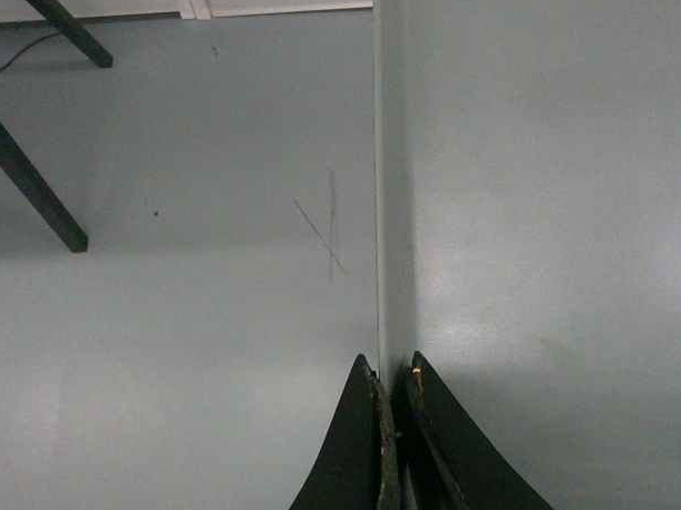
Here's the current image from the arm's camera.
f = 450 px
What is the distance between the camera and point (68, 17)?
1095 millimetres

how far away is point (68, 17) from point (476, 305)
1336 millimetres

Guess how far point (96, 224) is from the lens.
1068 millimetres

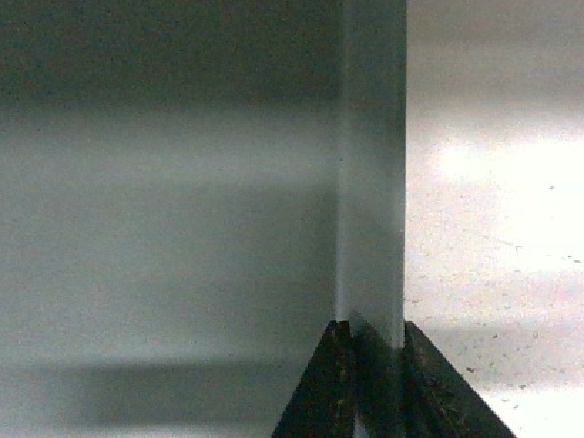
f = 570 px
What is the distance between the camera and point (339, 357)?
85 millimetres

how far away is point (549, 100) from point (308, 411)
80 millimetres

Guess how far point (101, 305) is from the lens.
106 millimetres

